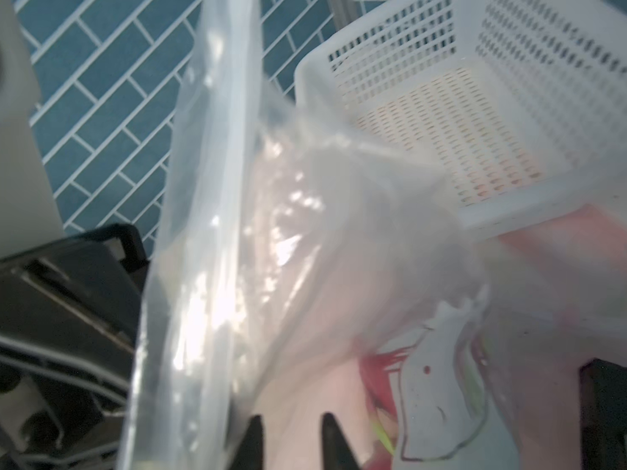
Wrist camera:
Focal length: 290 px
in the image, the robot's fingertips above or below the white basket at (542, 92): below
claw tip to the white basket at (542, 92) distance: 39.6 centimeters
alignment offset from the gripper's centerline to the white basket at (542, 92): right by 26.3 centimeters, then up by 10.4 centimeters
